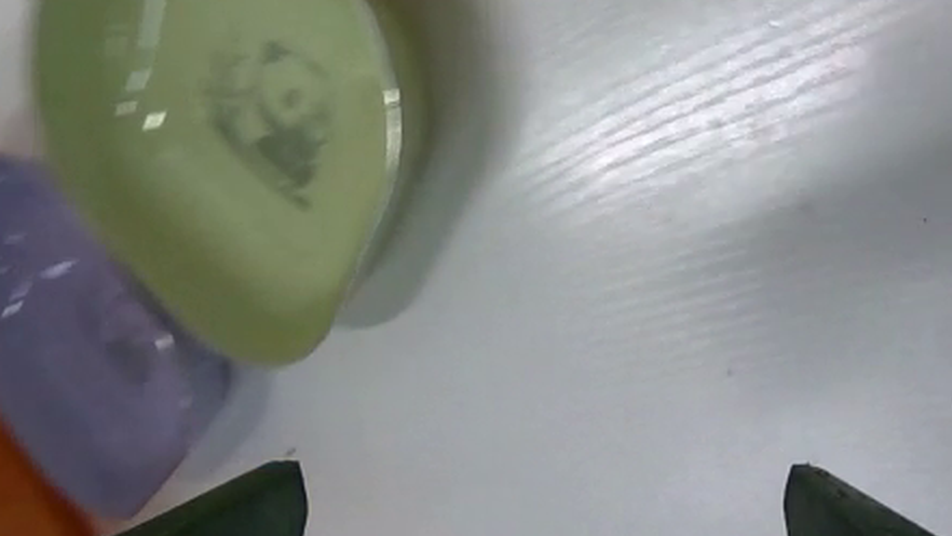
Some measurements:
A card covers exactly one half of the image, left or right. Which half must it be if the part of the lavender plate near x=70, y=362 is showing?
right
Which way, right or left, is the correct direction to pan the camera to centre the green plate near x=221, y=102?
left
Would the horizontal pixel coordinate of the centre be larger than that of the green plate near x=221, y=102?
yes
